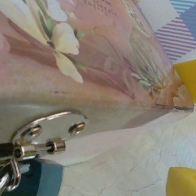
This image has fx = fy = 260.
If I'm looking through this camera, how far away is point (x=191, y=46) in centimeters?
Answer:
Looks like 61.1 cm.
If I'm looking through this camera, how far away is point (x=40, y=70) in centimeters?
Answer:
Looks like 5.2 cm.
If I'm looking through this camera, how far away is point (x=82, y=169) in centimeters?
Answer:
Looks like 18.0 cm.
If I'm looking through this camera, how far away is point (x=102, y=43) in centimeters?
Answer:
Looks like 8.5 cm.
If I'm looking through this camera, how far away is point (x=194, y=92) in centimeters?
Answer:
Looks like 15.7 cm.
